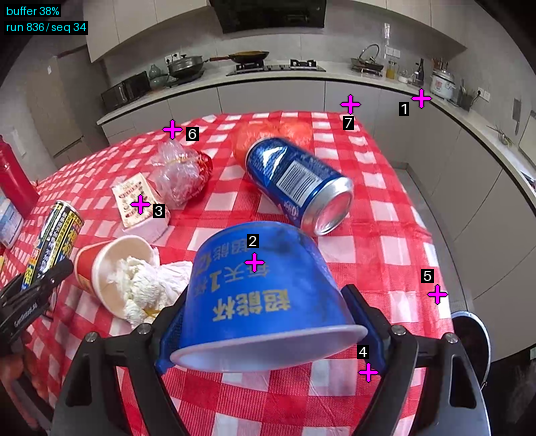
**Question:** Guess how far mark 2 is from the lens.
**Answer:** Depth: 7.8 centimetres.

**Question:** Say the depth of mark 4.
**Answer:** 11.3 centimetres.

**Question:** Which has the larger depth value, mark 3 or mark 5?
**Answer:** It's mark 3.

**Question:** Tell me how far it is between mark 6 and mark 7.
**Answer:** Just about 136.8 centimetres.

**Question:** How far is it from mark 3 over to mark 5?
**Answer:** It comes to 33.3 centimetres.

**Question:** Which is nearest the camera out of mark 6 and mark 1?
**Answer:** Mark 6 is the nearer one.

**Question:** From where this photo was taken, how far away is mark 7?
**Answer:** It's roughly 124.1 centimetres from the lens.

